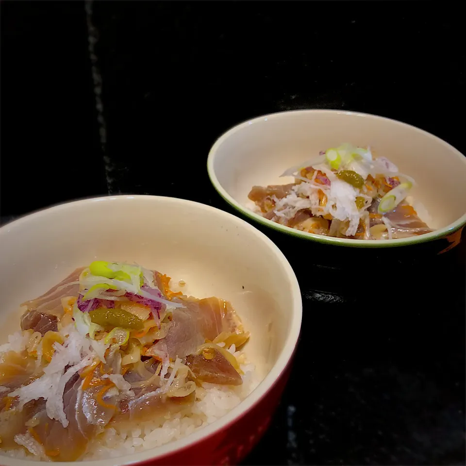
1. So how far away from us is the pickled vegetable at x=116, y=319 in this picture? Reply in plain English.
0.279 m, roughly.
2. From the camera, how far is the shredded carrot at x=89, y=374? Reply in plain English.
0.266 m, roughly.
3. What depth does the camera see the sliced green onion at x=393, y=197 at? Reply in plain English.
Close to 0.373 m.
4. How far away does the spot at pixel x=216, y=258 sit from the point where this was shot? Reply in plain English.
It's about 0.323 m away.
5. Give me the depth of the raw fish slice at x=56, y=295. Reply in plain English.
Depth: 0.302 m.
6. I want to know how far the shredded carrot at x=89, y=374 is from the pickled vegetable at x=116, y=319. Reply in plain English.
Estimated: 0.027 m.
